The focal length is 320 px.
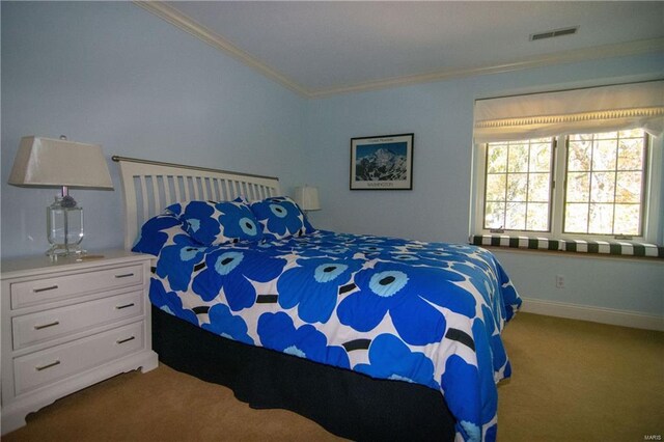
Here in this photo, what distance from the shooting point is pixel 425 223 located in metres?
3.54

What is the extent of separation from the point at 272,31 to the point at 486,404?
2.85 meters

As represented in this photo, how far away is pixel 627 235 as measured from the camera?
2961 mm

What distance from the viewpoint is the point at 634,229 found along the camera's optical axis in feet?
9.68

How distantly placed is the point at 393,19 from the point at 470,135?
146 cm

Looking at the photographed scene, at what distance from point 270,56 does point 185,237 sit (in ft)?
6.62

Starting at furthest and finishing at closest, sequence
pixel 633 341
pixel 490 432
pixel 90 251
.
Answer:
pixel 633 341
pixel 90 251
pixel 490 432

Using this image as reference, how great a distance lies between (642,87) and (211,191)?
12.7 feet

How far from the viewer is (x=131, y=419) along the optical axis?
1.48 m

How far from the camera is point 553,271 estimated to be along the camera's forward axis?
10.1 feet

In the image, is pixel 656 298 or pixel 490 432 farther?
pixel 656 298

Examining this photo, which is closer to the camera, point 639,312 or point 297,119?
point 639,312

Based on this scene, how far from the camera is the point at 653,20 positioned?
93.6 inches

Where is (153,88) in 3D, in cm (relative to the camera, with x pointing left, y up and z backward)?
(131, 97, -232)

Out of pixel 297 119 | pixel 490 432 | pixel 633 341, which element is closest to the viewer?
pixel 490 432

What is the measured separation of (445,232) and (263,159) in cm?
214

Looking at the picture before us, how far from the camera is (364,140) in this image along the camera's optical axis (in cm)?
378

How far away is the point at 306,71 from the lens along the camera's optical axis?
337 centimetres

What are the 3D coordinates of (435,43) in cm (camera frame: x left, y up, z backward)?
(-90, 155, -275)

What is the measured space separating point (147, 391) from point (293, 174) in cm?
273

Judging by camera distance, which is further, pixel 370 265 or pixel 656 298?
pixel 656 298

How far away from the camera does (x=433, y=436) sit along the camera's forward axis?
1191 mm

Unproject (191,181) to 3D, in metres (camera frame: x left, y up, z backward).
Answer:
(1.18, 0.33, -2.66)
